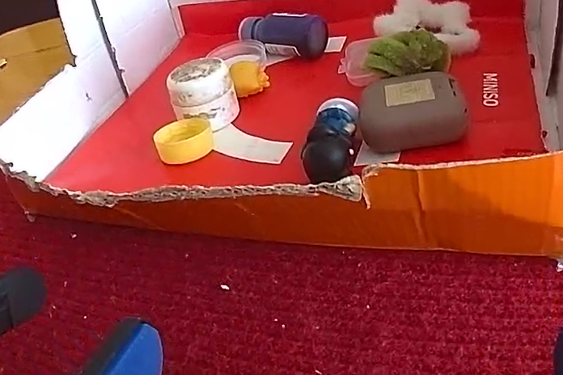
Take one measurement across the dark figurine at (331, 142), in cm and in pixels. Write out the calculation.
Real size: about 2.1 cm
Opposite edges: (307, 134), (357, 151)
Apparent size = sqrt((357 - 307)^2 + (151 - 134)^2) = 53 px
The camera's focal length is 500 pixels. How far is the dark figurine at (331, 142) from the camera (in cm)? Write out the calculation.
Depth = focal length * real size / apparent size = 500 * 2.1 / 53 = 19.8 cm
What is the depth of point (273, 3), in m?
0.339
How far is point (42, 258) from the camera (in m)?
0.210
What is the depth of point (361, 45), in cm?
28.7
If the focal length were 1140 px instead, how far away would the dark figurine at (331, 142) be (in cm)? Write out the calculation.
Depth = focal length * real size / apparent size = 1140 * 2.1 / 53 = 45.2 cm
